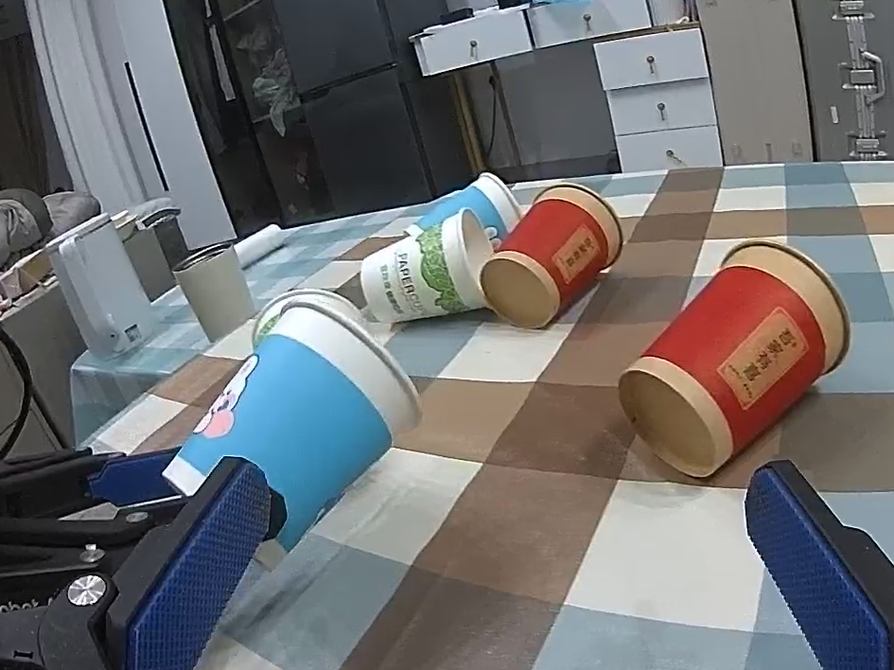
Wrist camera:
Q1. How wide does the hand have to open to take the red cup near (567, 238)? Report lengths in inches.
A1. 2.5

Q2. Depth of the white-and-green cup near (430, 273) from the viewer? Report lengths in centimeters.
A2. 39.5

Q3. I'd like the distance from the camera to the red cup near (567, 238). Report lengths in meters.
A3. 0.373

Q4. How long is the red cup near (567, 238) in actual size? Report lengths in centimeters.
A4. 10.6

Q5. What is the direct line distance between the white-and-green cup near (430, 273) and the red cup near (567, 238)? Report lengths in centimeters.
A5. 9.6

